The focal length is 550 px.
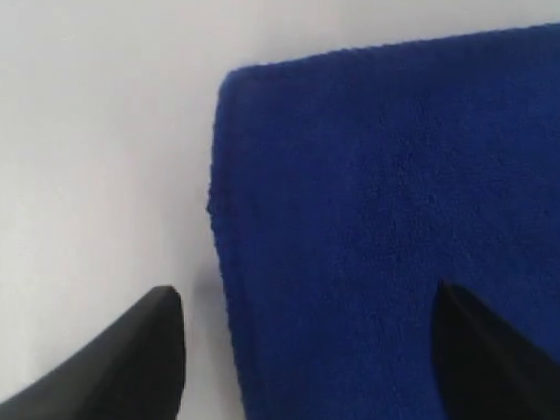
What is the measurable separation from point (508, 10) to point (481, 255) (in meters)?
0.076

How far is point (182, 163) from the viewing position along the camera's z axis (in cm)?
15.3

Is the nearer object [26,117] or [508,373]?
[508,373]

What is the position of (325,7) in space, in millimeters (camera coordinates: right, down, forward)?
(13, -60, 160)

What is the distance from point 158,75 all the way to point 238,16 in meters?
0.029

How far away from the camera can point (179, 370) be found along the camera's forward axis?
0.115 metres

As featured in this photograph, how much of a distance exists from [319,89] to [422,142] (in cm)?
3.2

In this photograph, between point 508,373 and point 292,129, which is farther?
point 292,129

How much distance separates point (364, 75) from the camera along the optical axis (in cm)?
15.1

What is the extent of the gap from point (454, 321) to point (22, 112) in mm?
122

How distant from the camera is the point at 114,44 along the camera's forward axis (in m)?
0.154

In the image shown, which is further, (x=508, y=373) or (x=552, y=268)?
(x=552, y=268)

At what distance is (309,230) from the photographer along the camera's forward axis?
149 millimetres

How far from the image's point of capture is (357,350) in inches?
5.77

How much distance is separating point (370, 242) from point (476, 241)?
0.030 metres

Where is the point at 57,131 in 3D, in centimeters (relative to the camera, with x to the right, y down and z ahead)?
(-6.0, -2.1, 15.1)

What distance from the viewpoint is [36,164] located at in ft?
0.493

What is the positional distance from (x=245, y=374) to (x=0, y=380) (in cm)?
6.2

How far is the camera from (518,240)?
152mm

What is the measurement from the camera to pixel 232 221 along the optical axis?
0.490 ft

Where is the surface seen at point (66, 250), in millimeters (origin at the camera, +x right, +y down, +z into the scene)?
(-57, 11, 150)
